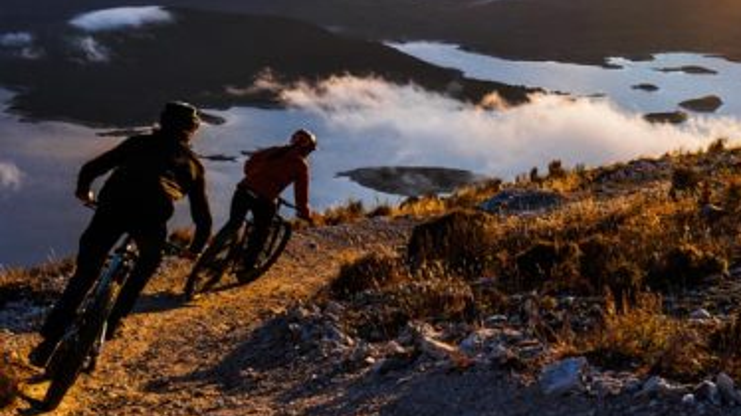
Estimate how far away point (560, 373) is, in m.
7.855
